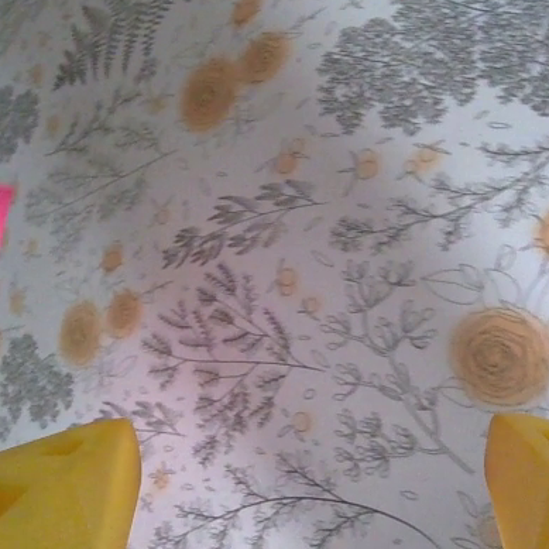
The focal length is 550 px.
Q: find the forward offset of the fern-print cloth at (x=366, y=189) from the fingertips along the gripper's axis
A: 17.8 centimeters
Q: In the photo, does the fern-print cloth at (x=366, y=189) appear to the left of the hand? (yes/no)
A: no
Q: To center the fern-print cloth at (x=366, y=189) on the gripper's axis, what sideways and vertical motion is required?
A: right: 2.9 centimeters, down: 2.0 centimeters
